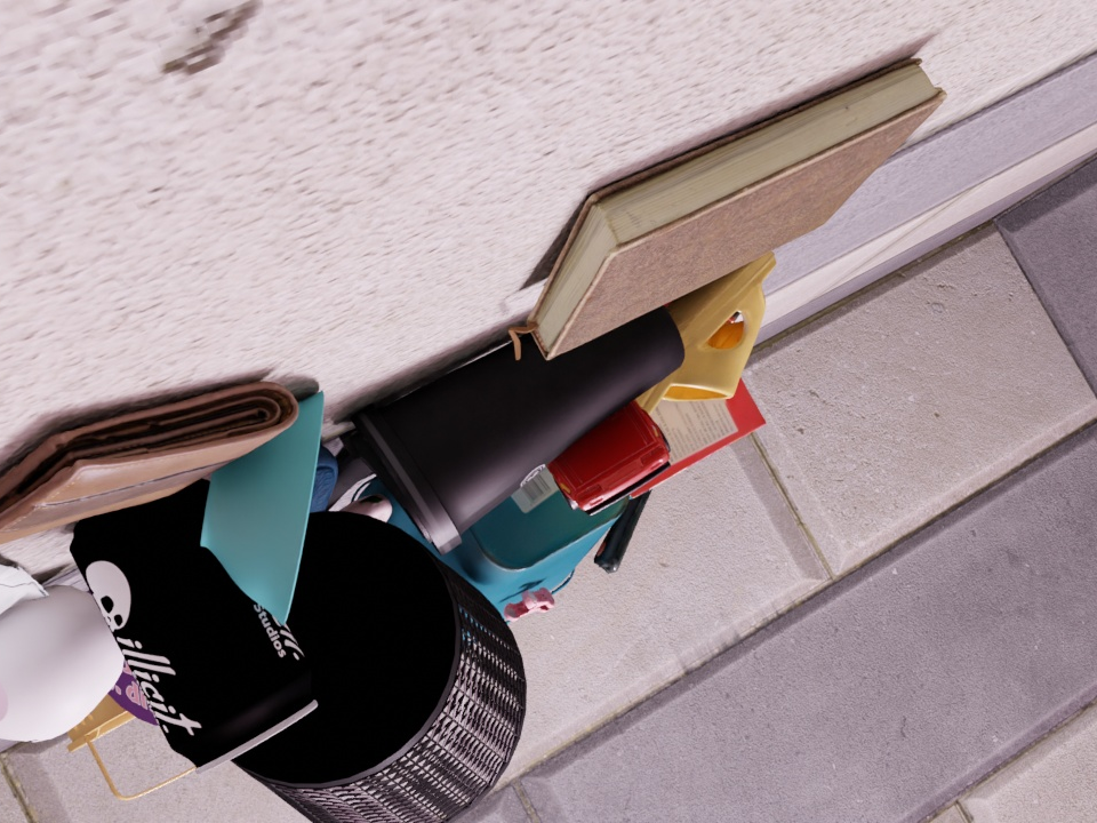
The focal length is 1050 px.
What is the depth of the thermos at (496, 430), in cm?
69.0
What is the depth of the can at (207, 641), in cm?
56.8
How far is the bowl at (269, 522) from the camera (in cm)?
53.5
